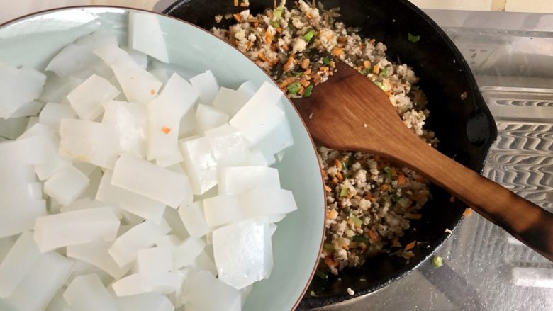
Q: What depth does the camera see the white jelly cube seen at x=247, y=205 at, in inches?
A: The white jelly cube seen at x=247, y=205 sits 14.6in from the camera.
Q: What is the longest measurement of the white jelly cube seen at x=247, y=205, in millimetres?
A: The longest side of the white jelly cube seen at x=247, y=205 is approximately 48mm.
